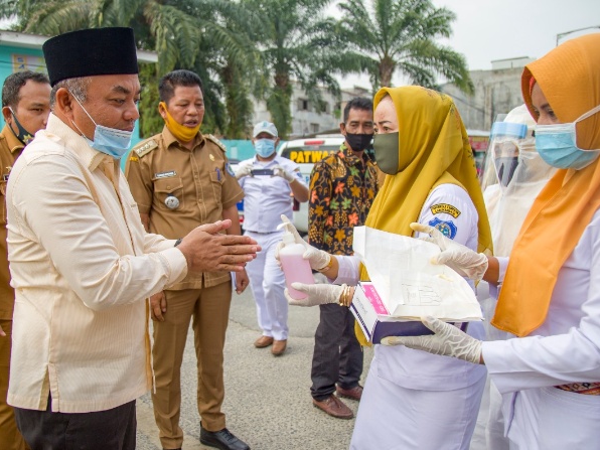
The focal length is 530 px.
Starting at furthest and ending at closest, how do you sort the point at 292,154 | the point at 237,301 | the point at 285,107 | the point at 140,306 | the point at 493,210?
the point at 285,107 → the point at 292,154 → the point at 237,301 → the point at 493,210 → the point at 140,306

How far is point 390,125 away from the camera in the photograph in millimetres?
2214

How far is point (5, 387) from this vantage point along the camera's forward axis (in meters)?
2.48

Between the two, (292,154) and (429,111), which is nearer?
(429,111)

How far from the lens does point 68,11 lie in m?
13.4

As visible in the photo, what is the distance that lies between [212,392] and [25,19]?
568 inches

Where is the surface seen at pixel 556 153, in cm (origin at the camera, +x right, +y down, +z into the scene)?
(79, -22, 166)

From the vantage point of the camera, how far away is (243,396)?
379 centimetres

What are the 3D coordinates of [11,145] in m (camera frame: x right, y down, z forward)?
(-1.43, -0.39, 2.61)

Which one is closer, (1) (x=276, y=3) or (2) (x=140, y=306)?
(2) (x=140, y=306)

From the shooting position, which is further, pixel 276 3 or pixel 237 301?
pixel 276 3

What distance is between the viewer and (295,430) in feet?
11.0

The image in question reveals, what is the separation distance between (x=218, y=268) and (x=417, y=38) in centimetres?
1942

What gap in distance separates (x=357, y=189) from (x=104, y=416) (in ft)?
8.33

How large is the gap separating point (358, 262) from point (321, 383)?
1529 mm

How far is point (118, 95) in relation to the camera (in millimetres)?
1860

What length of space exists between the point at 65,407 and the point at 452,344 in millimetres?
1224

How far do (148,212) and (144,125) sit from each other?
12.8 meters

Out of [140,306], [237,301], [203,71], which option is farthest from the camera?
[203,71]

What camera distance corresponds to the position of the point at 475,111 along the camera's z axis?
31226mm

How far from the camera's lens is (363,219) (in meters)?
3.91

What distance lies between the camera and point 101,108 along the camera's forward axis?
71.9 inches

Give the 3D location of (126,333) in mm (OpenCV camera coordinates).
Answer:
(-601, 376, 1829)
